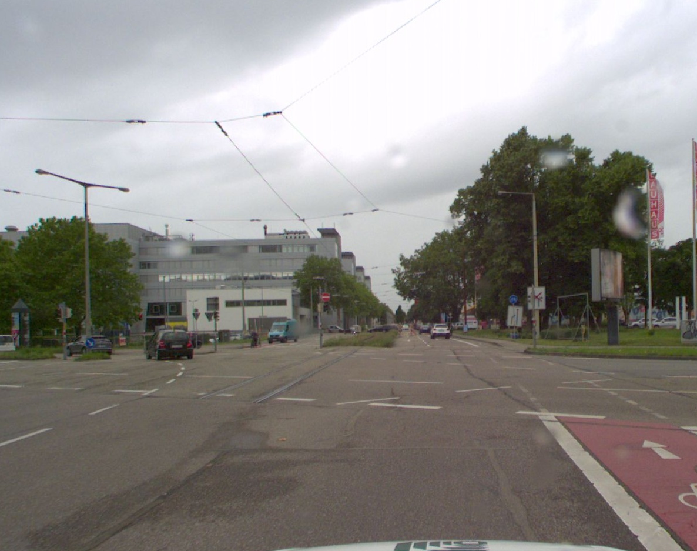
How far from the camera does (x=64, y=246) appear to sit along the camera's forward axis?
2843 inches

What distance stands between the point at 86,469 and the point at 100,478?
1.83ft

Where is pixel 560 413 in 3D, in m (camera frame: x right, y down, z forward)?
(3.51, 2.24, 8.81)

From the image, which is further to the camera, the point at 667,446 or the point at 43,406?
the point at 43,406

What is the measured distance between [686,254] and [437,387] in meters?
45.2

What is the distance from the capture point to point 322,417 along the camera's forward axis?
9612 millimetres

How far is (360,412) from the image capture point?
32.3 feet

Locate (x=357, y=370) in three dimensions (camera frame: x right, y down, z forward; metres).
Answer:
(0.40, 3.24, 19.44)

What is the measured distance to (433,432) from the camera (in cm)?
779

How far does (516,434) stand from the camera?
7463 millimetres

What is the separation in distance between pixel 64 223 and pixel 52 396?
63697mm

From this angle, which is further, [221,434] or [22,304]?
[22,304]

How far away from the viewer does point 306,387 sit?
1457 cm

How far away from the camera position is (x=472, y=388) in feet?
42.6

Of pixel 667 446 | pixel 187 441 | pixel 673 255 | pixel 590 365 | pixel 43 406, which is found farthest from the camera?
pixel 673 255

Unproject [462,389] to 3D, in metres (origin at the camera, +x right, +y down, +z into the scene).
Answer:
(2.68, 2.61, 12.79)

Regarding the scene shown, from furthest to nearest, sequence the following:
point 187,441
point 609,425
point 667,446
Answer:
point 187,441
point 609,425
point 667,446

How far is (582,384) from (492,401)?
3768 mm

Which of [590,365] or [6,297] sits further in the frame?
[6,297]

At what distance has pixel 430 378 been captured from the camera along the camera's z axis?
15.8 metres

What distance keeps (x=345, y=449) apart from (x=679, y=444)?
4.14 meters

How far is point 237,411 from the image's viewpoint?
10719 millimetres

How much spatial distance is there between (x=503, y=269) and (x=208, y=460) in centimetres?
5391
